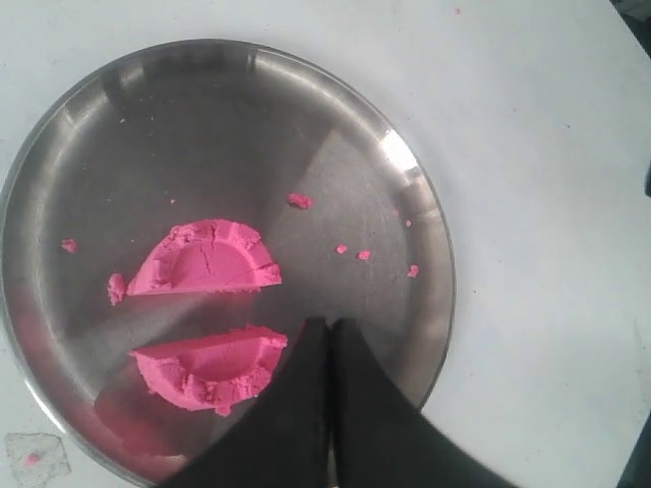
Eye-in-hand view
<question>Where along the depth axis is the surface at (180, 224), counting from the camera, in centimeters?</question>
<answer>27.7 centimeters</answer>
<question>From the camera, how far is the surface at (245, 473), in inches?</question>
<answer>2.4 inches</answer>
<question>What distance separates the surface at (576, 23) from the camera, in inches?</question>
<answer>21.2 inches</answer>
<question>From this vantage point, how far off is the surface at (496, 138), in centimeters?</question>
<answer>42.1 centimeters</answer>
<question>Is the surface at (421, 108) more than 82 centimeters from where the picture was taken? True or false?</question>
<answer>false</answer>
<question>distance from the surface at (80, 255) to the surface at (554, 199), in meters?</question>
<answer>0.364 meters</answer>
